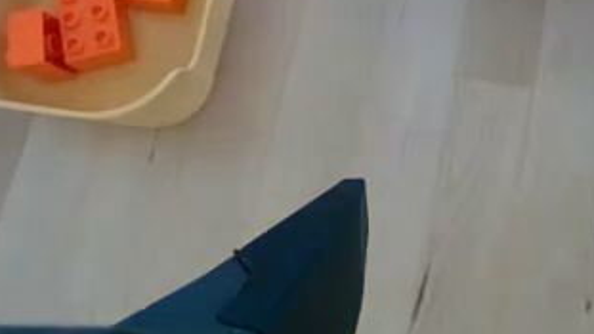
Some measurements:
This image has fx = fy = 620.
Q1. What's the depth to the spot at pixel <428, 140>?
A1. About 34.6cm from the camera.

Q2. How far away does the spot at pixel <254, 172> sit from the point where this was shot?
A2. About 36.3cm from the camera.

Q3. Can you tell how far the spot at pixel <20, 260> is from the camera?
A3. 38.1cm.

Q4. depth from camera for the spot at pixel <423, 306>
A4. It's 33.3cm away.

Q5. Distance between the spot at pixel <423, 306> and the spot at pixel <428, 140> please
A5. It comes to 9.1cm.

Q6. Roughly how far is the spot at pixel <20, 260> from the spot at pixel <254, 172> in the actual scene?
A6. I'd say 13.5cm.

